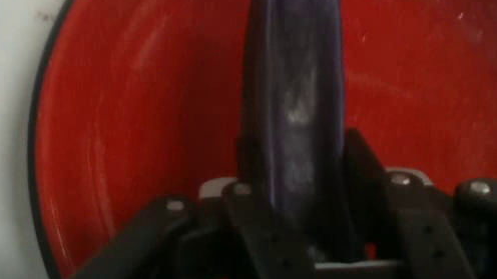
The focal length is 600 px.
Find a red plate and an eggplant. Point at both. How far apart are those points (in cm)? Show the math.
Red plate: at (135, 101), depth ≈ 25.6 cm
Eggplant: at (292, 133), depth ≈ 17.0 cm
Gap across the image ≈ 5.2 cm
Depth gap = 25.6 − 17.0 = 8.6 cm
Straight-line distance = √(gap across the image² + depth gap²) = √(5.2² + 8.6²) = 10.0 cm
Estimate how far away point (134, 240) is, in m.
0.121
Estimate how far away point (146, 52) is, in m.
0.262
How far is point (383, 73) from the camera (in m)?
0.274
